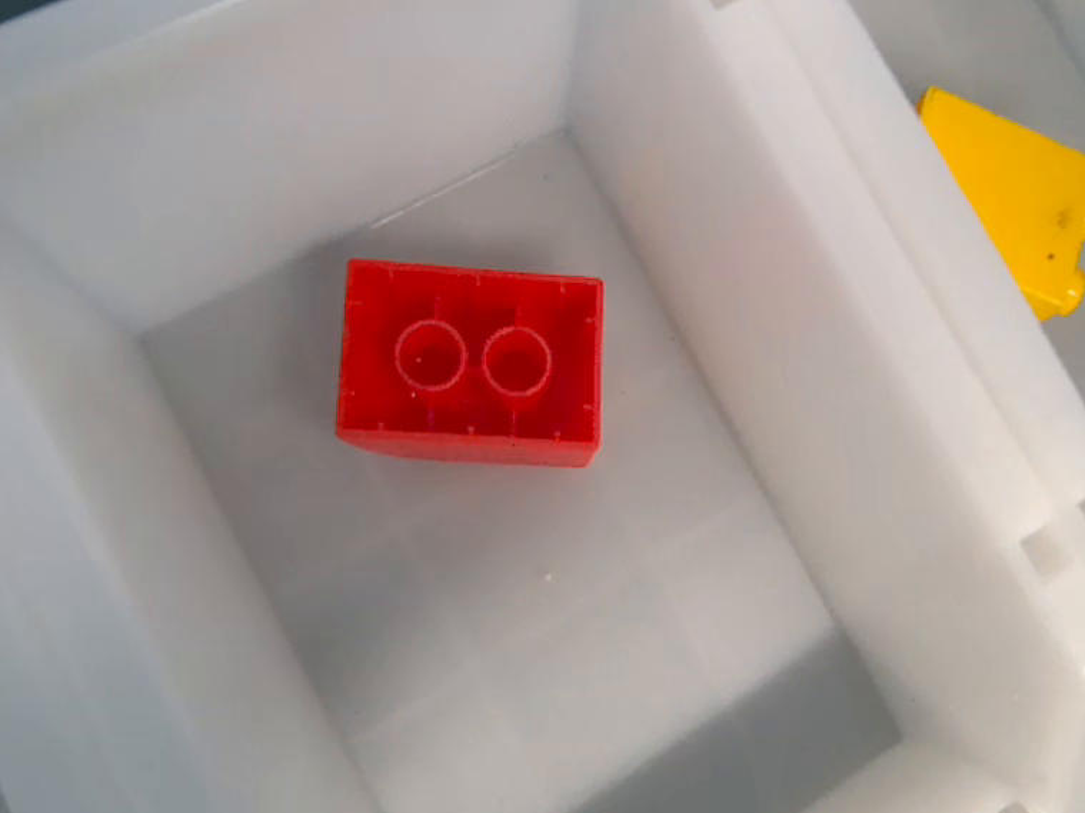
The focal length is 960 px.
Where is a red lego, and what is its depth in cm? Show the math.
Location: (468, 350)
Opposite edges: (340, 355), (601, 376)
Apparent size = sqrt((601 - 340)^2 + (376 - 355)^2) = 262 px
Actual size: about 4.8 cm
Depth = focal length * actual size / apparent size = 960 * 4.8 / 262 = 17.6 cm
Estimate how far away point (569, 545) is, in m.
0.197
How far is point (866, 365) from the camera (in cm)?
13.9
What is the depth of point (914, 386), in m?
0.132
